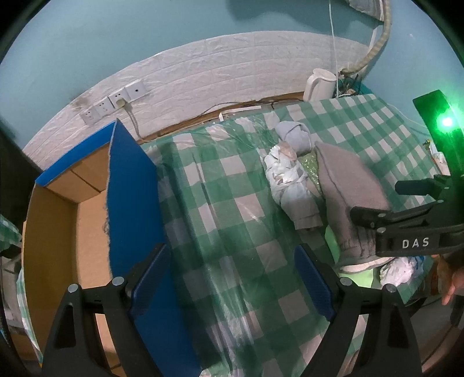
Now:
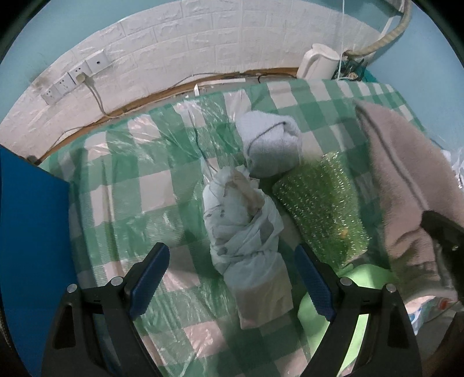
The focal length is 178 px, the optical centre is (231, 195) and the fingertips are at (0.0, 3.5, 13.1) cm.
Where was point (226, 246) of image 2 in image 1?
[282, 177]
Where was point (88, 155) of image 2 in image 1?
[176, 146]
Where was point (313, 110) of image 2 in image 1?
[316, 120]
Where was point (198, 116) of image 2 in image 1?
[251, 126]
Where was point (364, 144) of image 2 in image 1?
[353, 138]
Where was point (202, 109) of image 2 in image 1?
[252, 122]
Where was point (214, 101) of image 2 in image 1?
[258, 118]
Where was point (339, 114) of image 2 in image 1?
[333, 121]
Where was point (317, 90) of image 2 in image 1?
[317, 108]
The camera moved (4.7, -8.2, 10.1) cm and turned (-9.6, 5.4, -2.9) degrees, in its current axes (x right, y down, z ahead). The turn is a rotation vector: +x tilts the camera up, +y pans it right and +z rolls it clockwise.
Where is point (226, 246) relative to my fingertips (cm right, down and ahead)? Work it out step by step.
Same point in image 1: (282, 177)
Lens distortion: small
Corrected for the turn = (282, 177) rotated by (9.6, -5.4, 2.9) degrees = (267, 149)
Parallax in y = 149 - 246 = -97 px
Pixels from centre = 149 - 195 = -46 px
Depth = (focal length * move down - pixels from centre * move ahead) / parallax = (178 * (-8.2) - (-46) * 10.1) / (-97) = (-1459.6 - (-464.6)) / (-97) = -995 / (-97) = 10.3 cm
Right of the camera = (x - centre x) * depth / focal length = (226 - 231) * 10.3 / 178 = -0.3 cm
Down from the camera = (y - centre y) * depth / focal length = (246 - 195) * 10.3 / 178 = 3.0 cm
From the fingertips = (right, down, depth) - fingertips = (-0.3, 3.0, 10.3) - (0.0, 3.5, 13.1) = (-0.3, -0.5, -2.8) cm
Is that point where the fingertips would close? maybe
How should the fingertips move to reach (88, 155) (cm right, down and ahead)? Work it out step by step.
Same point in image 1: (176, 146)
Lens distortion: too large to triangulate
Depth ~ 13.9 cm
Right of the camera ~ -15.0 cm
Down from the camera ~ -4.2 cm
From the fingertips = (right, down, depth) - fingertips = (-15.0, -4.2, 13.9) - (0.0, 3.5, 13.1) = (-15.0, -7.7, 0.8) cm
Is that point where the fingertips would close? no
